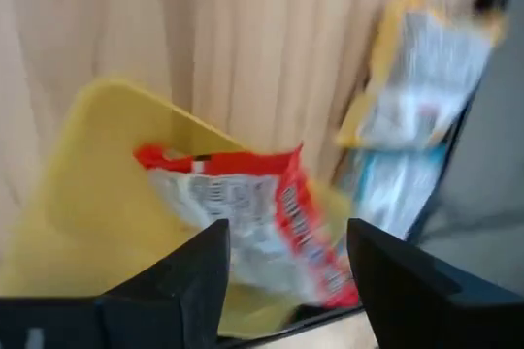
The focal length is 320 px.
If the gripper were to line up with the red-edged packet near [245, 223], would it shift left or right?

left

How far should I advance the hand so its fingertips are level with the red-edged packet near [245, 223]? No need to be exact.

about 5 cm

